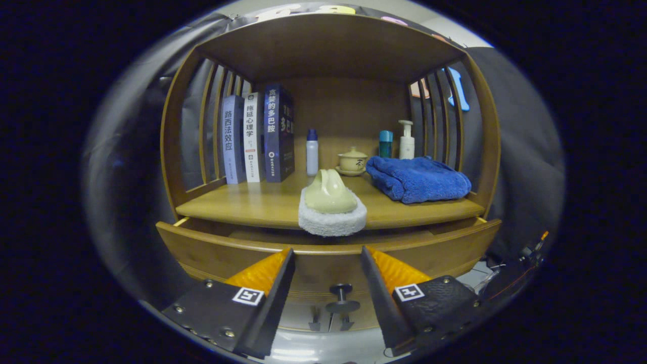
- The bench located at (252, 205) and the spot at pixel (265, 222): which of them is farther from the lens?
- the bench located at (252, 205)
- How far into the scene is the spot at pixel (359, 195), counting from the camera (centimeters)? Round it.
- roughly 28cm
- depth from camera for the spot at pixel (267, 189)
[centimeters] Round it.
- roughly 31cm
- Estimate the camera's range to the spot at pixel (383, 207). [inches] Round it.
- roughly 9in
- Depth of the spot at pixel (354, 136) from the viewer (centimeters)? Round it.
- roughly 50cm
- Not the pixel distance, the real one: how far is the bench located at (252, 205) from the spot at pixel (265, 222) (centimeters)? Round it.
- roughly 6cm
